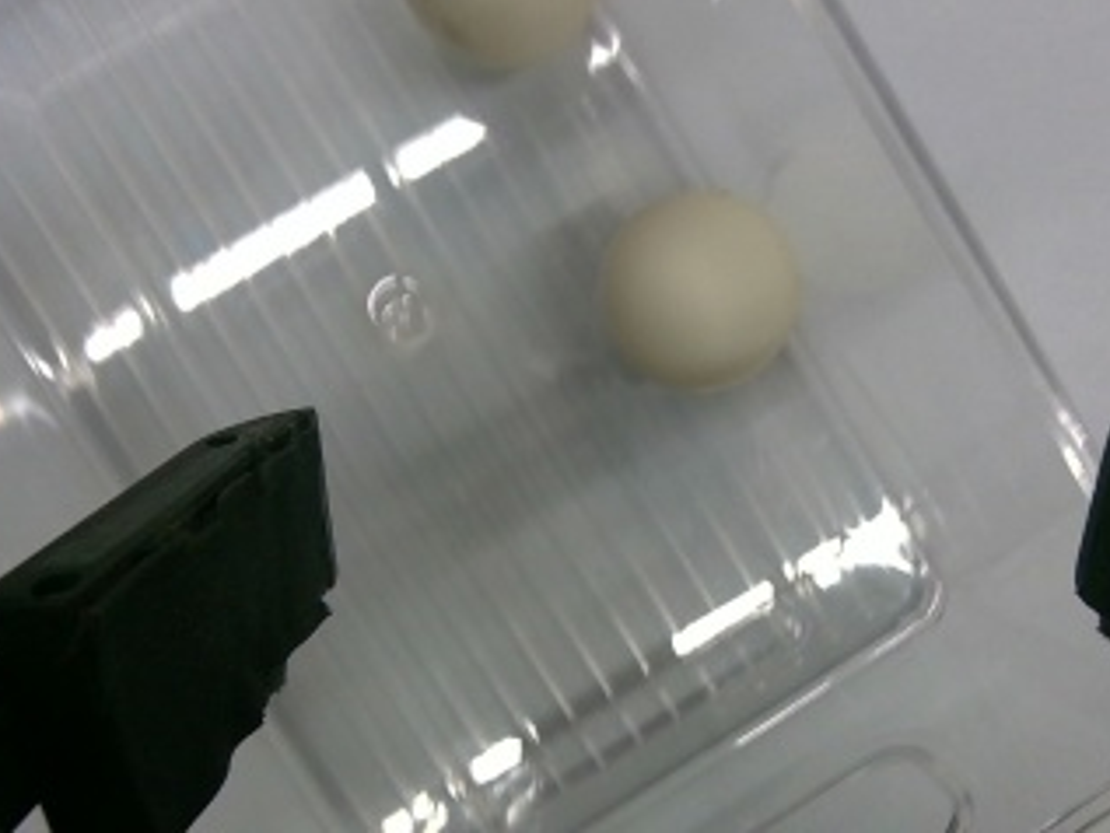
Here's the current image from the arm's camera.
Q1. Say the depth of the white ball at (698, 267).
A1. 15.3 centimetres

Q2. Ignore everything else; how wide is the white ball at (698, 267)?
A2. 4.2 centimetres

